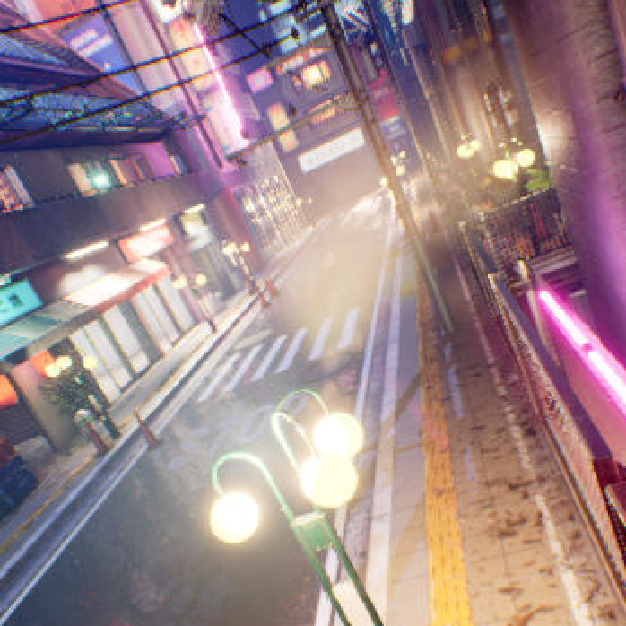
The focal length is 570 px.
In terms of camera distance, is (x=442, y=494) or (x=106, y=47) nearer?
(x=442, y=494)

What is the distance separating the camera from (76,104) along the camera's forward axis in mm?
19754

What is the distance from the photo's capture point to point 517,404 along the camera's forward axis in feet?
22.2

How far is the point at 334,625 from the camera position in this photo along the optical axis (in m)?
4.92

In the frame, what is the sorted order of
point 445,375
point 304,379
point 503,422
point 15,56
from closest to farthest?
1. point 503,422
2. point 445,375
3. point 304,379
4. point 15,56

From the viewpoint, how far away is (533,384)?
4127 millimetres

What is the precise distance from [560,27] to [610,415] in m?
4.92

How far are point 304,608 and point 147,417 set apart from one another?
9.25 metres

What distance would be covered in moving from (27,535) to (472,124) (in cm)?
1794

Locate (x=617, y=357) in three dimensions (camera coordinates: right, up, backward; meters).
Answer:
(5.02, -0.78, -9.24)

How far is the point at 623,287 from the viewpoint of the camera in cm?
767

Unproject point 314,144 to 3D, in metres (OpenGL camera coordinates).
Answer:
(0.28, 14.79, -53.85)

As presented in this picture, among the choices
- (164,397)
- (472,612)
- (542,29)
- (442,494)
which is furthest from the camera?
(164,397)

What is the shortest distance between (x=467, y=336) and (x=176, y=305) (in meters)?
16.7

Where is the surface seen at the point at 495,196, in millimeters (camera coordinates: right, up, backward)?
(5632, 3449, -17917)

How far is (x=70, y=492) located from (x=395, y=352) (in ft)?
22.3

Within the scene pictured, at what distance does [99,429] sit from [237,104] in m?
29.7

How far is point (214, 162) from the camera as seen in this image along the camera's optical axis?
30848 mm

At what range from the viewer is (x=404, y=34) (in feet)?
130

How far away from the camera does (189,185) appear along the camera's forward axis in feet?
78.8

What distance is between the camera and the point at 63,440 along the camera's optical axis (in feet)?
47.6

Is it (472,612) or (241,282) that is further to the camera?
(241,282)

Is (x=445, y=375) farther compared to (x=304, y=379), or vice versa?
(x=304, y=379)
